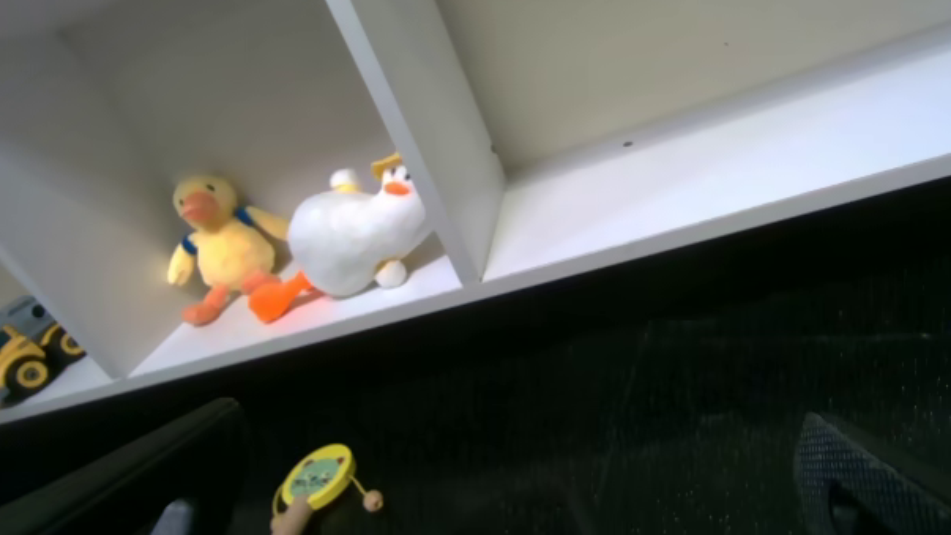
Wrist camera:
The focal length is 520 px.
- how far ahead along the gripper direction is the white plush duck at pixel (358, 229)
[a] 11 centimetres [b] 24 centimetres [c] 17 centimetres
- [b]
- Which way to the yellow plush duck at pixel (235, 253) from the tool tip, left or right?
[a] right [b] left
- [b]
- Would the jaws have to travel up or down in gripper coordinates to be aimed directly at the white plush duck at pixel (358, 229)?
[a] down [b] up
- [a]
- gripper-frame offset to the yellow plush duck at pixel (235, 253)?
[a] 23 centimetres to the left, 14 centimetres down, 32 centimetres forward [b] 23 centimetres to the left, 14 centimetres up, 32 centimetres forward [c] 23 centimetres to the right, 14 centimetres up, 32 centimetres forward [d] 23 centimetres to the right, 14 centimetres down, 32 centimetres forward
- [a]
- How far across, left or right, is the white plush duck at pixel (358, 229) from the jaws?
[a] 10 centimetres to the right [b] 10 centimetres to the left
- [b]
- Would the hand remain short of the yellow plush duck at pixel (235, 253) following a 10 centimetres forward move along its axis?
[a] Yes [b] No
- [a]
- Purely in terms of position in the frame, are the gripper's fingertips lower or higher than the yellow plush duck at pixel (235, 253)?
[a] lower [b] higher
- [a]
